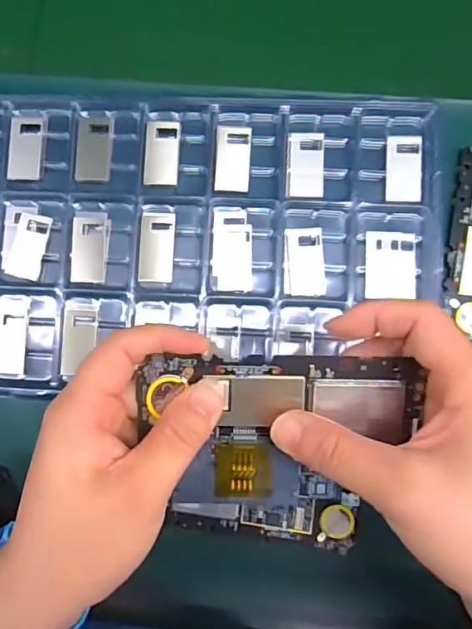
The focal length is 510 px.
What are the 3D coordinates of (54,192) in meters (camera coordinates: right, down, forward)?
(-0.123, -0.082, 0.332)

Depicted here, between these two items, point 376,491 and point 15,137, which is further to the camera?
point 15,137

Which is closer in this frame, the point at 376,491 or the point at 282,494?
the point at 376,491

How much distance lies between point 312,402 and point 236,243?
145 mm

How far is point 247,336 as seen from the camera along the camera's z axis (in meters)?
0.329

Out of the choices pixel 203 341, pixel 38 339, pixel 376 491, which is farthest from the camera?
pixel 38 339

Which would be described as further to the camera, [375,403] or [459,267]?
[459,267]

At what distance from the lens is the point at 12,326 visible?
0.323 metres

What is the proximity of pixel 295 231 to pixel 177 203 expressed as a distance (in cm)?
7.9

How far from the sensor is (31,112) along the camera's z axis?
1.113 feet

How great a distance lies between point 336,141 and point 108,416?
24.1 centimetres

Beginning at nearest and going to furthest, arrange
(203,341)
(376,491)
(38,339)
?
(376,491) < (203,341) < (38,339)

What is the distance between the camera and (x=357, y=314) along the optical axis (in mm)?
221

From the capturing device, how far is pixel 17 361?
1.054 ft

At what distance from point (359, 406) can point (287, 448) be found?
3.9 cm

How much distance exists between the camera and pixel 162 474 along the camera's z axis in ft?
0.635

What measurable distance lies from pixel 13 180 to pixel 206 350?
20.8 cm

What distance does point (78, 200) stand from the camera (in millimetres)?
330

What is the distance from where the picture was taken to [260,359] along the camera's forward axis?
0.220 metres

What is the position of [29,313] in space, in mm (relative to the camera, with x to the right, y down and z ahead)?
(-138, -1, 324)

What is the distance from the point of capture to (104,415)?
200 millimetres

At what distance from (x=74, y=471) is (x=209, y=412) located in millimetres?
58

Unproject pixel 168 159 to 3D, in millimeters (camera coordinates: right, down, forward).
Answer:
(-46, -104, 339)
